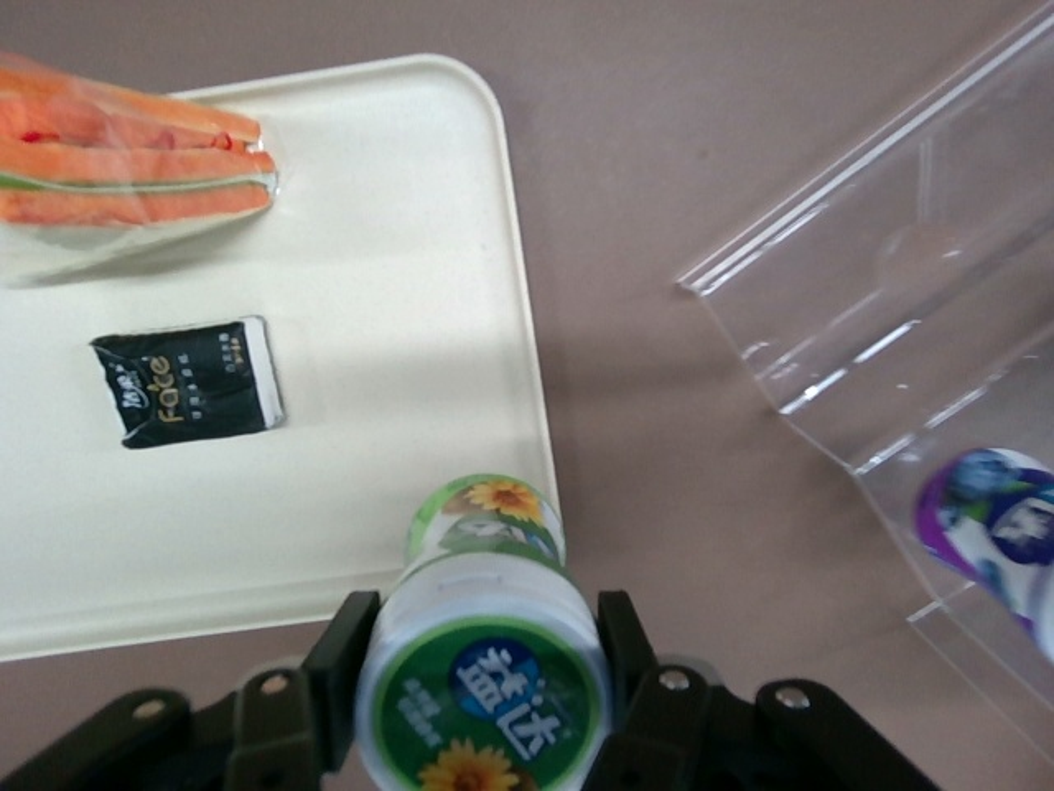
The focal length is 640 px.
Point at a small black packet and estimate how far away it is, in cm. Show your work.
Position in the image: (186, 404)
Endpoints: (181, 331), (196, 440)
Size in the image = sqrt((196 - 181)**2 + (440 - 331)**2) = 110 px
Physical size ~ 5.2 cm
Distance = focal length * physical size / size in the image = 640 * 5.2 / 110 = 30.3 cm
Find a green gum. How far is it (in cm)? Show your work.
Position in the image: (481, 661)
Endpoints: (373, 631), (596, 631)
Size in the image = 596 - 373 = 223 px
Physical size ~ 4.6 cm
Distance = focal length * physical size / size in the image = 640 * 4.6 / 223 = 13.2 cm
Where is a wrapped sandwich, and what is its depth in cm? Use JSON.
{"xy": [134, 162], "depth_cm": 23.6}
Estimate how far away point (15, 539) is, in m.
0.342
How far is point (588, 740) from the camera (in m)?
0.130
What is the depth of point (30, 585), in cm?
34.8
